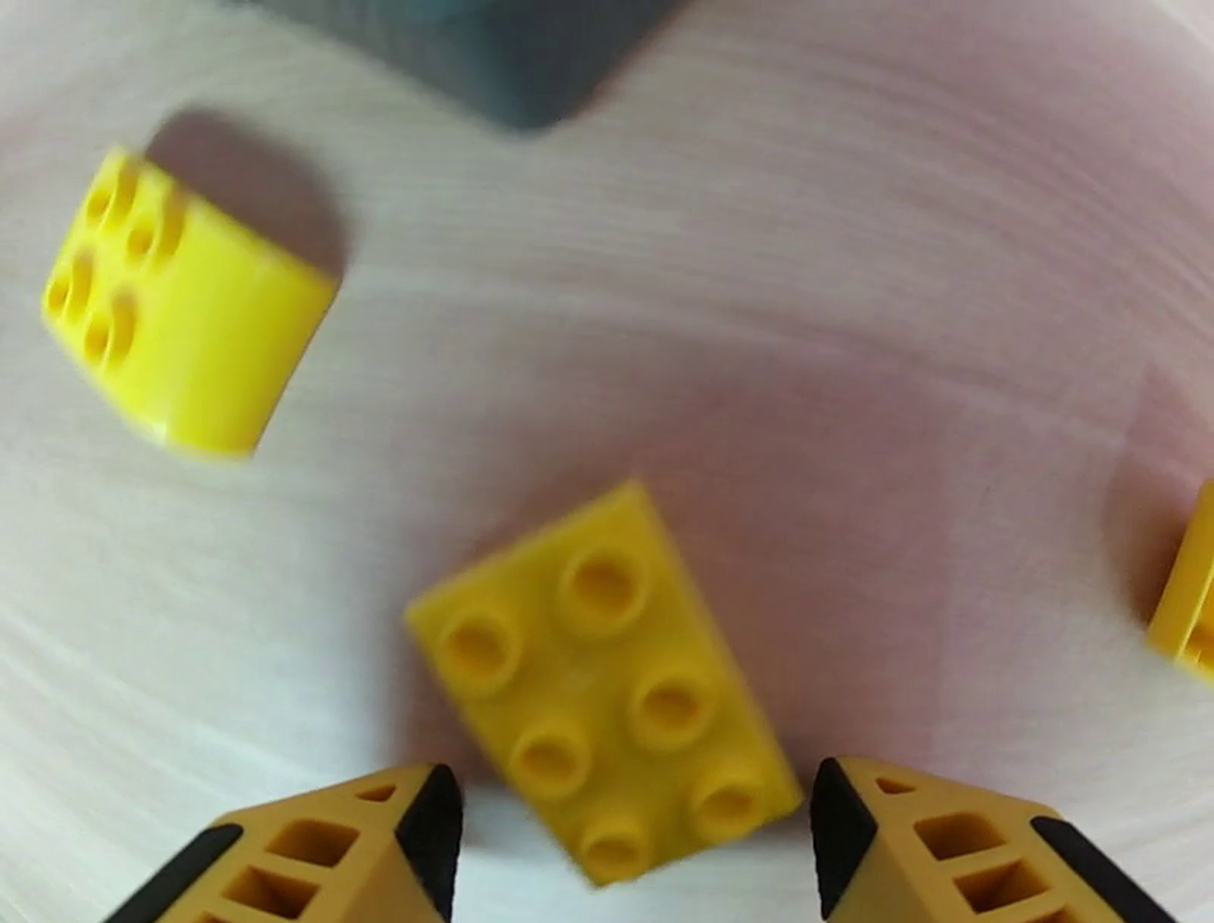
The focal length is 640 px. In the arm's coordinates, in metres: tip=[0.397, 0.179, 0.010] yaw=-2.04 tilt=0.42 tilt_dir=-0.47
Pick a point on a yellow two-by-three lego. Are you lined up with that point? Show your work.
Yellow two-by-three lego: at (607, 676)
Going straight down, the gripper lands at: (641, 795)
Offset right in the image ≈ -0.004 m
Offset up in the image ≈ 0.027 m
Image right, in the arm's axes = (cos(yaw), sin(yaw)) = (cos(-2.04), sin(-2.04)) = (-0.452, -0.892)
Image up, in the arm's axes = (-sin(yaw), cos(yaw)) = (0.892, -0.452)
Move = offset right × image right + offset up × image up = -0.004 × (-0.452, -0.892) + 0.027 × (0.892, -0.452) = (0.026, -0.009) m
Goal = tip + move = (0.397, 0.179) + (0.026, -0.009) = (0.423, 0.170) m
Length of the move = √(0.026² + (-0.009)²) = 0.028 m
Lined up (within 0.02 m)? 0.028 ≥ 0.02, so no
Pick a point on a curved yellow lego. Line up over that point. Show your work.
Curved yellow lego: at (173, 327)
Going straight down, the gripper lands at: (641, 795)
Offset right in the image ≈ -0.064 m
Offset up in the image ≈ 0.072 m
Image right, in the arm's axes = (cos(yaw), sin(yaw)) = (cos(-2.04), sin(-2.04)) = (-0.452, -0.892)
Image up, in the arm's axes = (-sin(yaw), cos(yaw)) = (0.892, -0.452)
Move = offset right × image right + offset up × image up = -0.064 × (-0.452, -0.892) + 0.072 × (0.892, -0.452) = (0.093, 0.025) m
Goal = tip + move = (0.397, 0.179) + (0.093, 0.025) = (0.490, 0.204) m
Length of the move = √(0.093² + 0.025²) = 0.096 m
Lined up before the move (within 0.02 m)? 0.096 ≥ 0.02, so no
